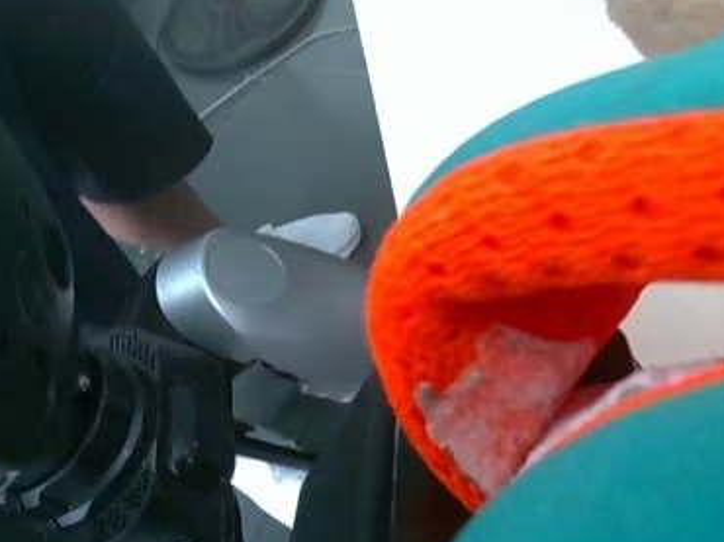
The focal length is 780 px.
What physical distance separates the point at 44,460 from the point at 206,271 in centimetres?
16.3

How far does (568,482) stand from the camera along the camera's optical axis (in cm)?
5.2

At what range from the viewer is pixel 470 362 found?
0.199 ft

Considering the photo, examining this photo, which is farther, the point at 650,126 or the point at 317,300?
the point at 317,300

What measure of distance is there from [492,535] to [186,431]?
350 mm

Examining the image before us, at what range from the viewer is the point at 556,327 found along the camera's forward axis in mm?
62

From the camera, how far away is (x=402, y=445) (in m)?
0.066

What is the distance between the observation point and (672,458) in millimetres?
49

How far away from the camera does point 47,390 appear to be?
0.298m

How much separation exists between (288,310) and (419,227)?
40.3 centimetres

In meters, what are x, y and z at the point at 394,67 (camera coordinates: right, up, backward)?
(0.016, 0.097, -0.371)

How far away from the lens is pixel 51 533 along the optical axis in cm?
35.7

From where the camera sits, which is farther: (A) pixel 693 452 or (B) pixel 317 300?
(B) pixel 317 300

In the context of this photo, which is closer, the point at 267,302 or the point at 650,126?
the point at 650,126

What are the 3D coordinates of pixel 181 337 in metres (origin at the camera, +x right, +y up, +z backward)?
(-0.104, -0.039, -0.460)

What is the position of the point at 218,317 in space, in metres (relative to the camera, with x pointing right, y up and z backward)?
(-0.080, -0.027, -0.448)

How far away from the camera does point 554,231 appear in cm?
5.3

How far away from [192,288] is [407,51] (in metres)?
0.183

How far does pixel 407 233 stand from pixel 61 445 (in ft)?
1.005

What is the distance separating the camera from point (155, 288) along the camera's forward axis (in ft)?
1.542
